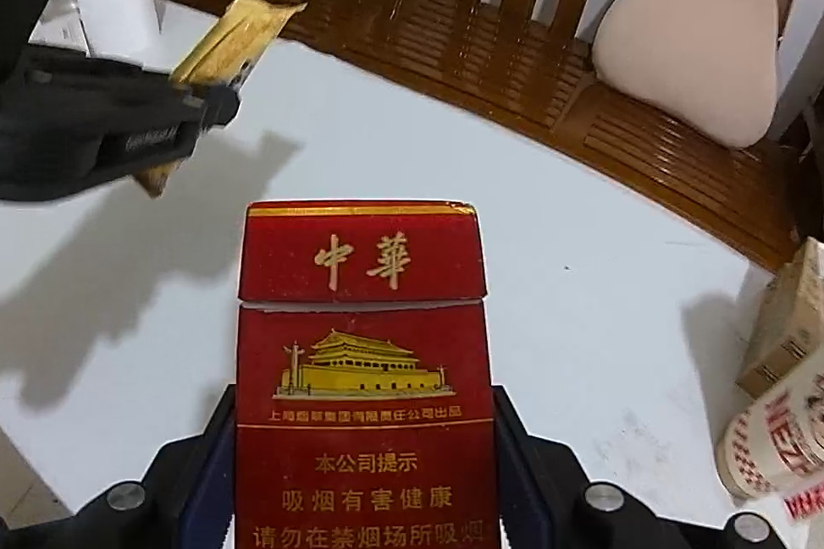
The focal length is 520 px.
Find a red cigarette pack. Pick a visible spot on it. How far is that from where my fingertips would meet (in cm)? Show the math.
Where the fingertips would meet: pixel (374, 414), depth ≈ 12.9 cm
Red cigarette pack: pixel (367, 458), depth ≈ 10.0 cm
Forward = object depth - fingertip depth = 10.0 - 12.9 = -2.9 cm
Right of the fingertips ≈ -0.2 cm
Down from the fingertips ≈ 0.1 cm
Total distance = √(forward² + right² + down²) = √((-2.9)² + (-0.2)² + 0.1²) = 2.9 cm
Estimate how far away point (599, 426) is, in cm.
31.3
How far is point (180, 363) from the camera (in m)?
0.33
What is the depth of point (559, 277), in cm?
38.6
